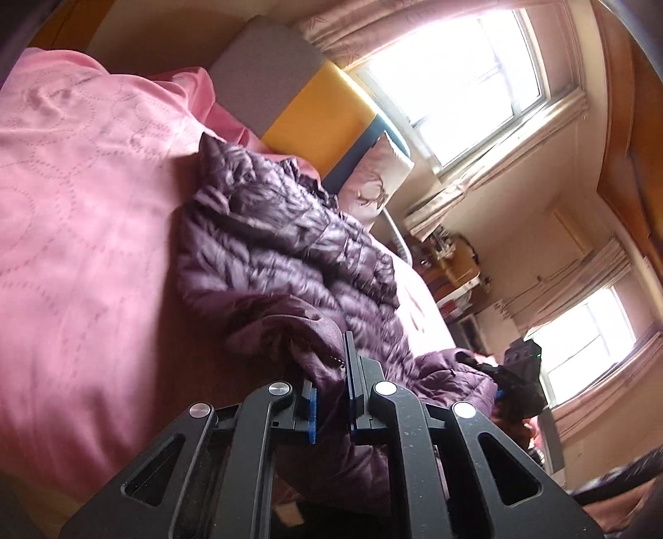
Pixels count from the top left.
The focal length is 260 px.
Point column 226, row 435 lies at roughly 6.2 cm from the camera.
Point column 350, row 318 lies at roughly 37.0 cm from the camera.
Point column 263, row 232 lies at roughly 30.8 cm from the camera.
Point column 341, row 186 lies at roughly 124.3 cm from the camera.
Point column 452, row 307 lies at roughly 257.4 cm from the camera.
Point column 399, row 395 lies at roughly 7.1 cm from the camera.
